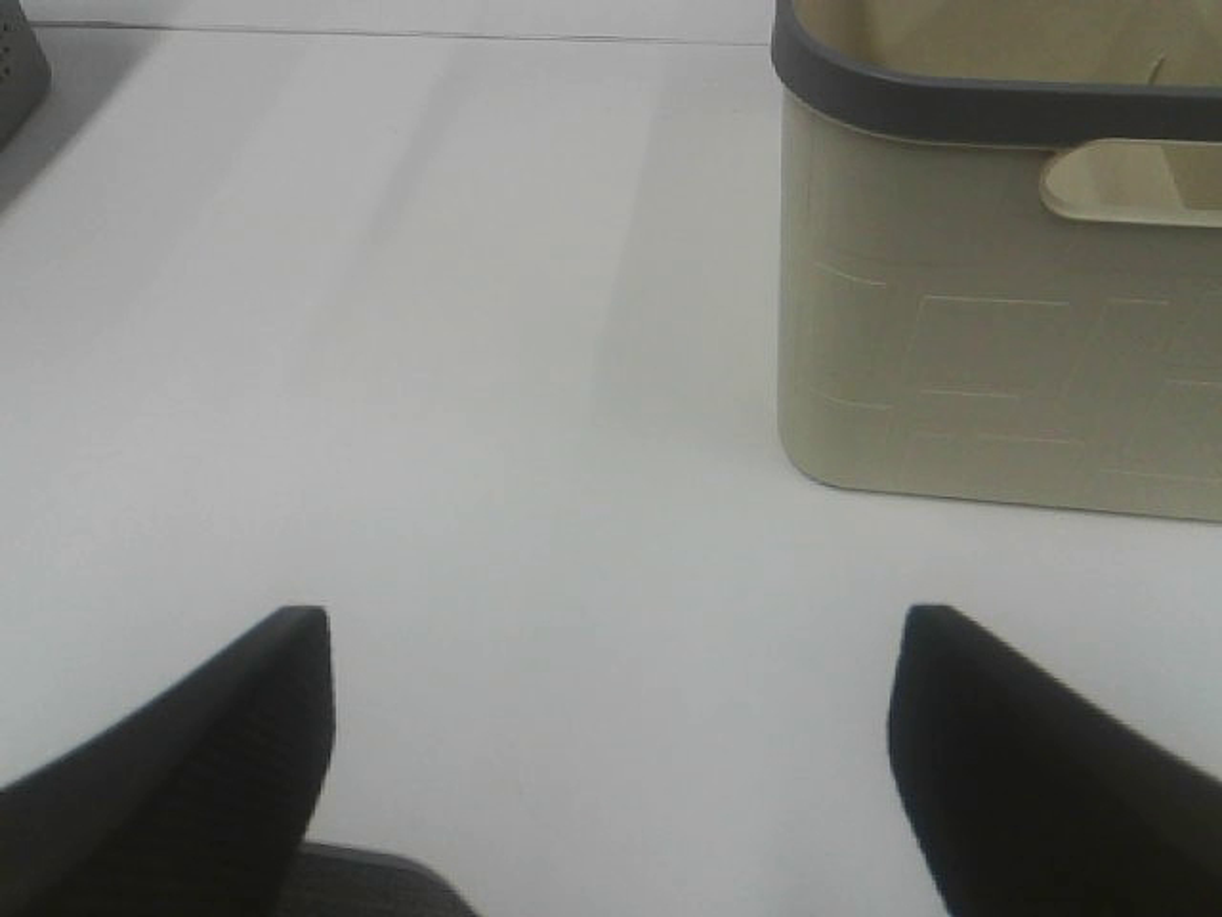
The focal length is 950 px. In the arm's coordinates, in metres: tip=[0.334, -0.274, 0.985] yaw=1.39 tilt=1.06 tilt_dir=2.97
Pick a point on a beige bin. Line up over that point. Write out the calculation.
Beige bin: at (1003, 230)
Where the gripper would land: below the picture
Error right in the picture: about 0.122 m
Error up in the picture: about 0.181 m
Picture right, in the arm's axes = (cos(yaw), sin(yaw)) = (cos(1.39), sin(1.39)) = (0.180, 0.984)
Picture up, in the arm's axes = (-sin(yaw), cos(yaw)) = (-0.984, 0.180)
Move = error right * picture right + error up * picture up = 0.122 * (0.180, 0.984) + 0.181 * (-0.984, 0.180) = (-0.156, 0.153) m
Goal = tip + move = (0.334, -0.274) + (-0.156, 0.153) = (0.178, -0.121) m
Distance to move = sqrt((-0.156)^2 + 0.153^2) = 0.219 m
Already lined up (within 0.02 m)? 0.219 >= 0.02, so no
